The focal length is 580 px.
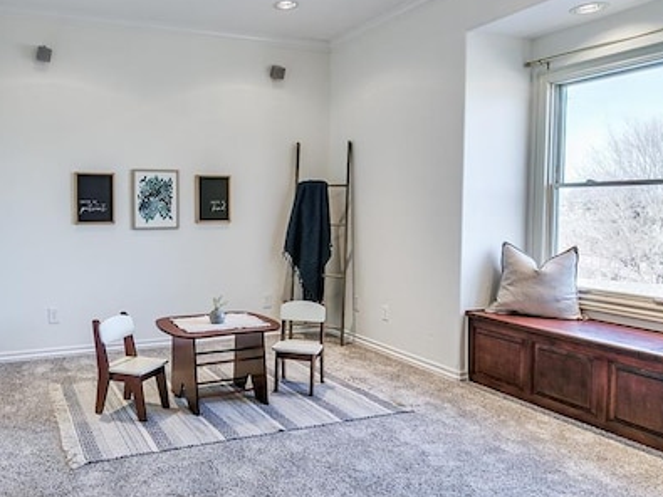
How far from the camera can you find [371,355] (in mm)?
5211

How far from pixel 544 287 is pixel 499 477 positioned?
5.55 ft

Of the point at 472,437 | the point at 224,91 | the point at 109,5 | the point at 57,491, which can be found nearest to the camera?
the point at 57,491

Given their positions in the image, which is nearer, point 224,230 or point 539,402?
point 539,402

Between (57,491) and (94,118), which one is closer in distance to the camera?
(57,491)

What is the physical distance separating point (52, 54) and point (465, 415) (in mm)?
4254

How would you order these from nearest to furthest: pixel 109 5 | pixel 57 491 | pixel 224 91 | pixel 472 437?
pixel 57 491
pixel 472 437
pixel 109 5
pixel 224 91

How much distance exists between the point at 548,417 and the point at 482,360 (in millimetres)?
652

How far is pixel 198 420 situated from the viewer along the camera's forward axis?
3.49 metres

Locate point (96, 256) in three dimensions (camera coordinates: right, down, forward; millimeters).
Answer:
(-2080, 68, 4919)

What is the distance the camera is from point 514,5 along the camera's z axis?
156 inches

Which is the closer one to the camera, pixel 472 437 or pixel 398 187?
pixel 472 437

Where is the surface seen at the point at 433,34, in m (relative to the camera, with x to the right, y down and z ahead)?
(0.79, -1.69, 4.60)

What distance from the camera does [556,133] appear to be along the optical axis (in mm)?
4605

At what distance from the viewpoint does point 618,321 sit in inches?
166

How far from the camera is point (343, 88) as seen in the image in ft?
18.8

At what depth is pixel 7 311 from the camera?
458 centimetres

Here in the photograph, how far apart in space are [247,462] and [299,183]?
3.14 metres

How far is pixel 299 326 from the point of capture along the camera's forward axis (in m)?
6.11

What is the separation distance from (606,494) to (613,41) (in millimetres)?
2860

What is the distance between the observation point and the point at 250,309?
5693 mm

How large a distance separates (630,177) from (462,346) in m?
1.64

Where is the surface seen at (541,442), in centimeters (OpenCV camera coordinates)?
(115, 107, 347)
